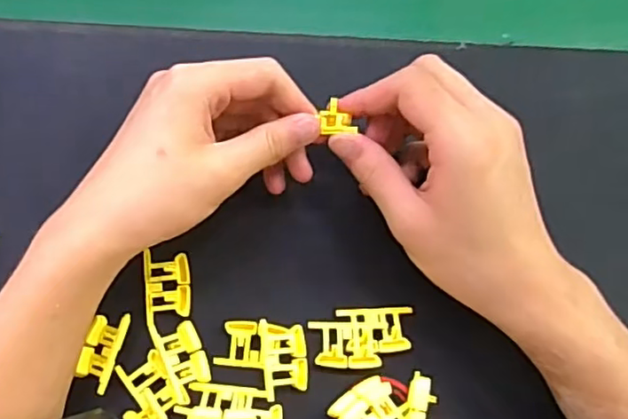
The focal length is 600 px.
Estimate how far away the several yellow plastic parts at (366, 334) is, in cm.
34.4
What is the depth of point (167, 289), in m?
0.342
